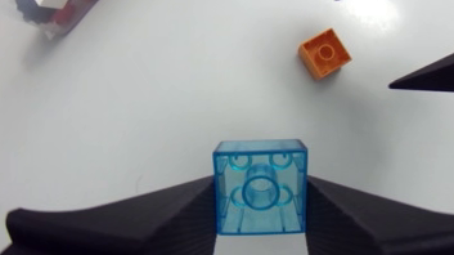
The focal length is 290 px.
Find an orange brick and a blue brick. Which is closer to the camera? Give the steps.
Orange brick: at (322, 53), depth ≈ 24.0 cm
Blue brick: at (260, 166), depth ≈ 9.8 cm
Depths: 9.8 < 24.0
Answer: blue brick
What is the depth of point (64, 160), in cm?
23.4
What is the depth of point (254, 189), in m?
0.098
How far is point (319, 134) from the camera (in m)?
0.243
